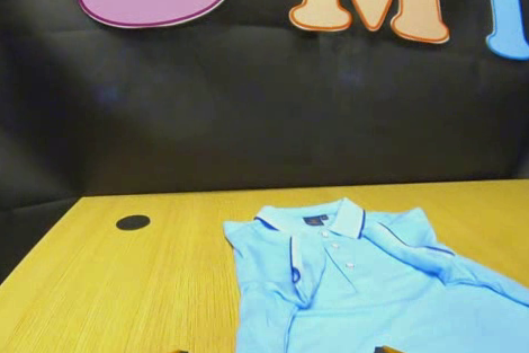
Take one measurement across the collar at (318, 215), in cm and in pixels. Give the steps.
Physical span ≈ 15.9 cm
Edge pixels: (260, 211), (364, 219)
Apparent span = sqrt((364 - 260)^2 + (219 - 211)^2) = 104 px
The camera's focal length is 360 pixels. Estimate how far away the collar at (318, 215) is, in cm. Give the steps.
Depth = focal length * physical span / apparent span = 360 * 15.9 / 104 = 55.0 cm
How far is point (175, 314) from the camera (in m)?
0.31
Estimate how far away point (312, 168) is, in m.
0.66
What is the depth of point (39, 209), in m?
0.55
